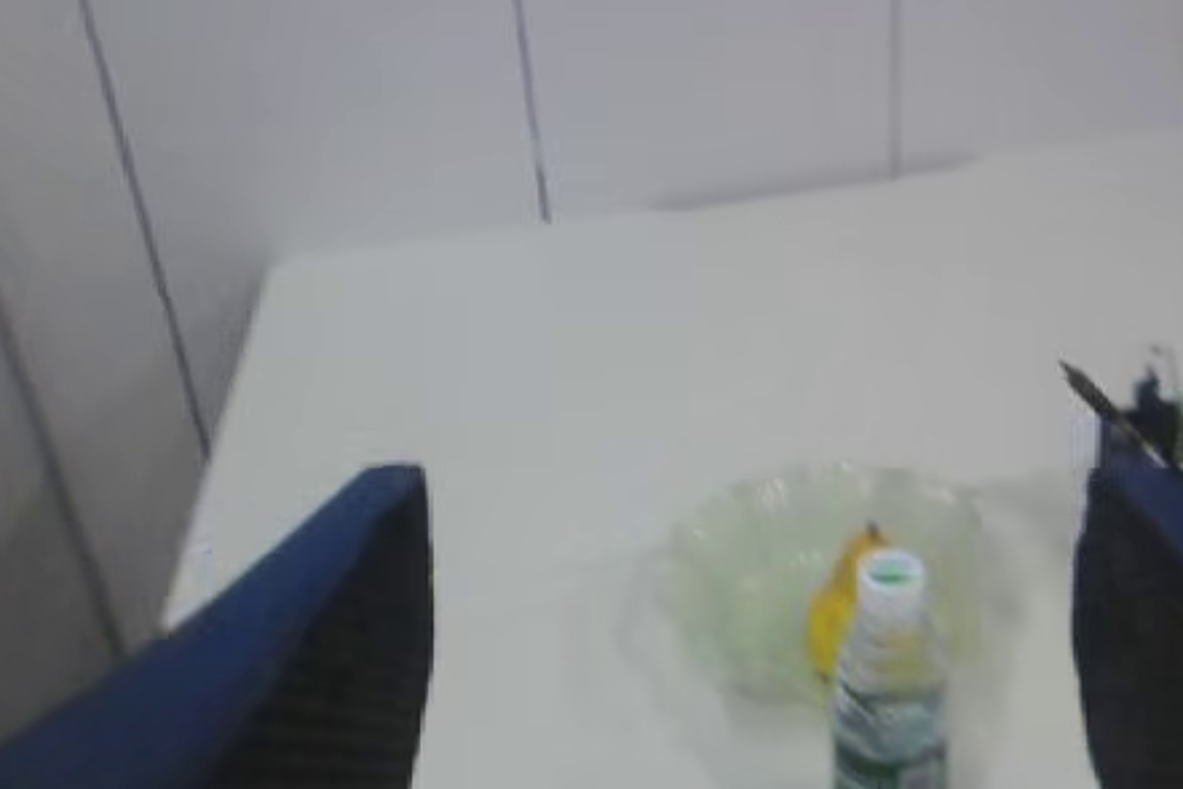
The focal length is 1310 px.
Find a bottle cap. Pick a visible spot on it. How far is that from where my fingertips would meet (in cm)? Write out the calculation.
Where the fingertips would meet: pixel (750, 558), depth ≈ 12.0 cm
Bottle cap: pixel (889, 576), depth ≈ 61.8 cm
Forward = object depth − fingertip depth = 61.8 − 12.0 = 49.8 cm
Right of the fingertips ≈ 7.5 cm
Down from the fingertips ≈ 13.9 cm
Total distance = √(forward² + right² + down²) = √(49.8² + 7.5² + 13.9²) = 52.2 cm
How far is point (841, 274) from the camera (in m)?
1.272
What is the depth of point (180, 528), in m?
1.539
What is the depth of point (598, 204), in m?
1.447
